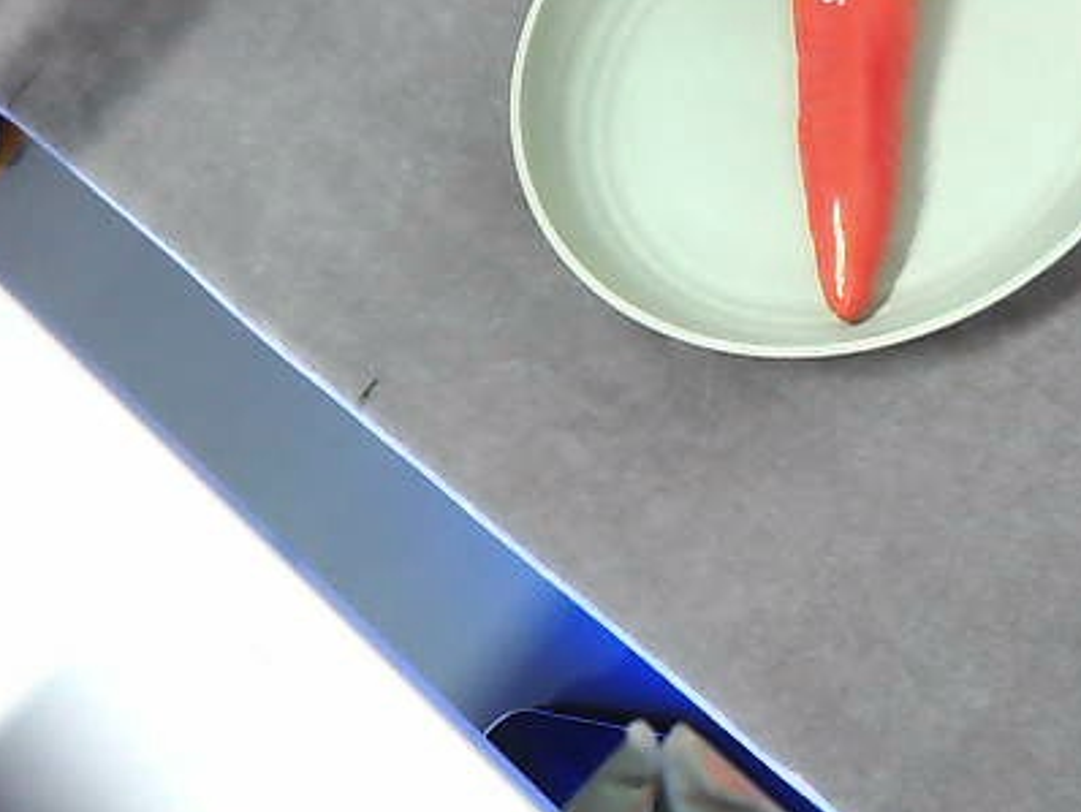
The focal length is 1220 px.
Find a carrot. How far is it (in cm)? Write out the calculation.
Location: (856, 74)
Edge pixels: (797, 103), (903, 103)
Apparent span = 903 - 797 = 106 px
Physical span ≈ 3.1 cm
Depth = focal length * physical span / apparent span = 1220 * 3.1 / 106 = 35.7 cm
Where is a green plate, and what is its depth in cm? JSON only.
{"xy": [669, 104], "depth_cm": 40.0}
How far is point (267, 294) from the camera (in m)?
0.424
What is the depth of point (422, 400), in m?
0.395
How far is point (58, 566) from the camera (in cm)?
41.5
